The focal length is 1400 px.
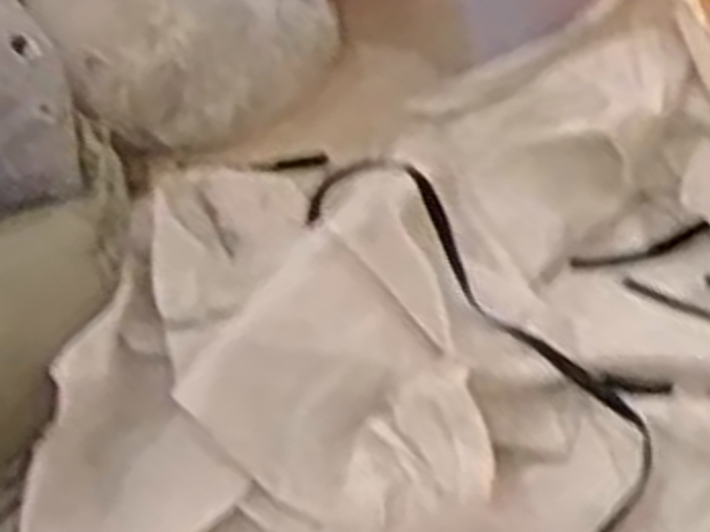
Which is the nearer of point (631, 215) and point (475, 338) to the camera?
point (475, 338)

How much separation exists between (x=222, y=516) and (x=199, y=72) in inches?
21.78

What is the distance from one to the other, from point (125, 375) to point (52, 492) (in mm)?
117

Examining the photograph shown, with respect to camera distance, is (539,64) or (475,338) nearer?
(475,338)

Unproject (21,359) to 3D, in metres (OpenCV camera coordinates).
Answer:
(-0.275, 0.077, 1.155)

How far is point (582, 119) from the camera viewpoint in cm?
133.6

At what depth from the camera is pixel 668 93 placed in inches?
52.49

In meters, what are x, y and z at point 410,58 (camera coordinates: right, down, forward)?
(0.059, -0.220, 1.480)

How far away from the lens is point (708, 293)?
125.4 centimetres

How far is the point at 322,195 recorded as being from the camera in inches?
52.13

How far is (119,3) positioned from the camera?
1.497 metres

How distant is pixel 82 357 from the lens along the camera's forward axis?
116.8 cm

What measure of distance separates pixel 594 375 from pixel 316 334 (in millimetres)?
237

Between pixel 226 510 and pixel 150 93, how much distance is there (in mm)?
532

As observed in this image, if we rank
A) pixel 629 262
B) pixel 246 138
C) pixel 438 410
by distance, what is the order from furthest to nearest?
pixel 246 138, pixel 629 262, pixel 438 410

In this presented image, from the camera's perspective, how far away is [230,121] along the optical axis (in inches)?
59.03

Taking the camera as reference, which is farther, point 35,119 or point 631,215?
point 631,215

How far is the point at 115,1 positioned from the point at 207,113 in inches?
6.22

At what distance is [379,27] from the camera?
148.7cm

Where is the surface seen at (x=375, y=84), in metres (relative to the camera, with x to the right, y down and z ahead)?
(0.022, -0.194, 1.493)

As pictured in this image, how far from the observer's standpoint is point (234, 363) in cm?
119.7

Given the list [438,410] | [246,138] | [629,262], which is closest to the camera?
[438,410]

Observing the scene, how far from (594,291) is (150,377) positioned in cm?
39.9
